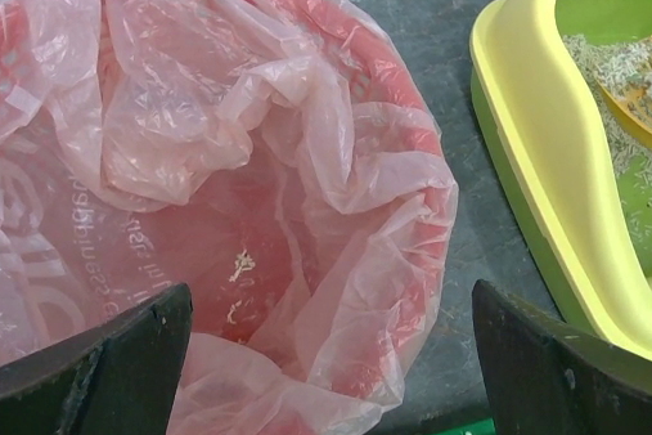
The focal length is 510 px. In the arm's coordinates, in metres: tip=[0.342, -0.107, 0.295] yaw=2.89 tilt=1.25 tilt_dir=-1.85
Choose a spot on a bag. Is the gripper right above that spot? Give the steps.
Bag: pixel (142, 126)
Going straight down, the gripper lands at: (317, 336)
Gap right in the image ≈ -0.091 m
Gap up in the image ≈ 0.111 m
Image right, in the arm's axes = (cos(yaw), sin(yaw)) = (cos(2.89), sin(2.89)) = (-0.969, 0.249)
Image up, in the arm's axes = (-sin(yaw), cos(yaw)) = (-0.249, -0.969)
Move = gap right × image right + gap up × image up = -0.091 × (-0.969, 0.249) + 0.111 × (-0.249, -0.969) = (0.061, -0.130) m
New position = tip + move = (0.342, -0.107) + (0.061, -0.130) = (0.403, -0.237) m
Distance to move = √(0.061² + (-0.130)²) = 0.144 m
Lined up (within 0.02 m)? 0.144 ≥ 0.02, so no
